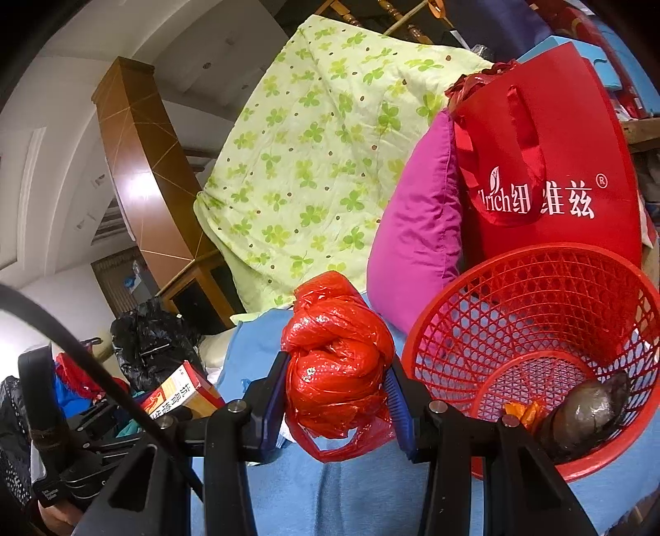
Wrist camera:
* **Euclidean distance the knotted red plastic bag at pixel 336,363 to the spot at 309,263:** 1002 millimeters
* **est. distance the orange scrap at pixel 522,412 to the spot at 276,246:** 1127 millimeters
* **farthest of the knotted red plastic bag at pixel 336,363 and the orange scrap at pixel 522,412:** the orange scrap
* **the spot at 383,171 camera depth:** 809 millimeters
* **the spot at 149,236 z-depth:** 1134 millimeters
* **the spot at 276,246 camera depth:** 1155 millimeters
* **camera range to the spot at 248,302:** 1322 millimeters
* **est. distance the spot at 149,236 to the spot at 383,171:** 1264 millimeters
